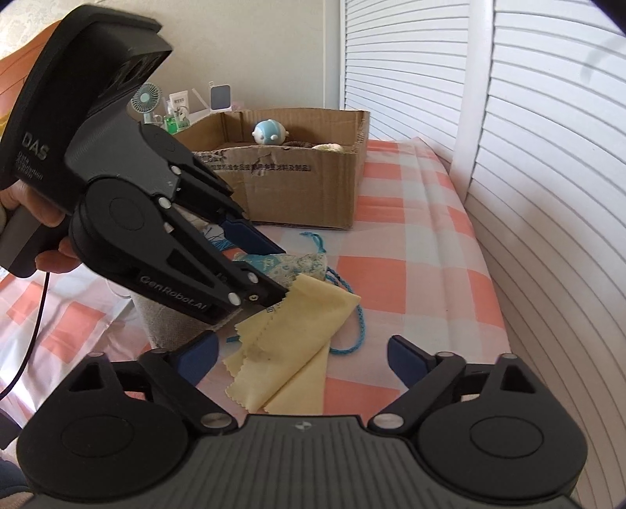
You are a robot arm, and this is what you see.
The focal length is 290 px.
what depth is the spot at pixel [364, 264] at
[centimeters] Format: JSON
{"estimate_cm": 23}
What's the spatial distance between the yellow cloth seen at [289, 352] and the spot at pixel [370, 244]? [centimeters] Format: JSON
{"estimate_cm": 14}
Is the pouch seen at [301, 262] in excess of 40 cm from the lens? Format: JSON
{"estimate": false}
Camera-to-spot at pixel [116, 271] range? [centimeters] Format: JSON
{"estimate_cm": 10}
